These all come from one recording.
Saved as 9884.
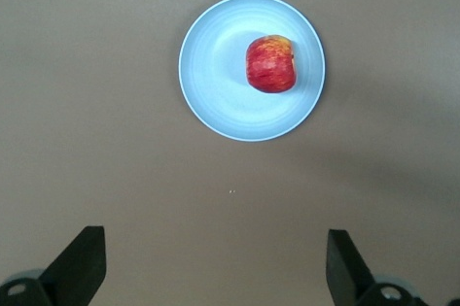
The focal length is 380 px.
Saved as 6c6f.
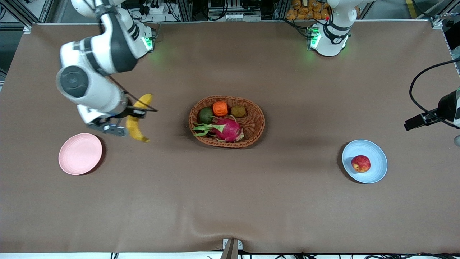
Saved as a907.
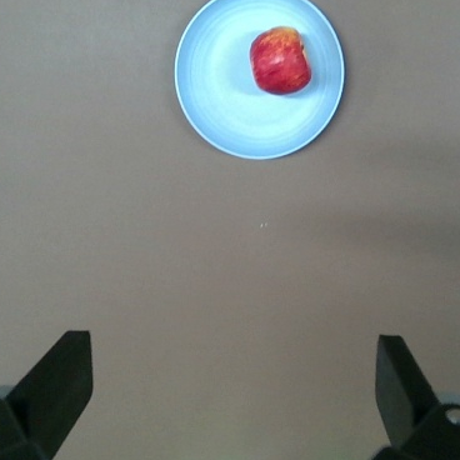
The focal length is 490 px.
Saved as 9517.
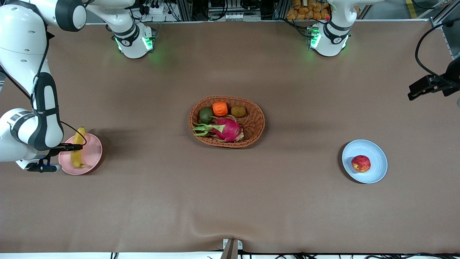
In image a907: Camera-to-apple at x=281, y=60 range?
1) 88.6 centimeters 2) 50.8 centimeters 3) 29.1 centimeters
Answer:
2)
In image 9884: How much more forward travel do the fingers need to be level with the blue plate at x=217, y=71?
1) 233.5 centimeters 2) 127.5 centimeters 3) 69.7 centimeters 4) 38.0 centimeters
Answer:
4)
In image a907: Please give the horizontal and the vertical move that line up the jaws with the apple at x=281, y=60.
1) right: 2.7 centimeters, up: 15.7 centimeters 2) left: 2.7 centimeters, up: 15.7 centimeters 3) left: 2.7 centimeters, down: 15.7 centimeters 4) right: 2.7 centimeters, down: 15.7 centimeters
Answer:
1)
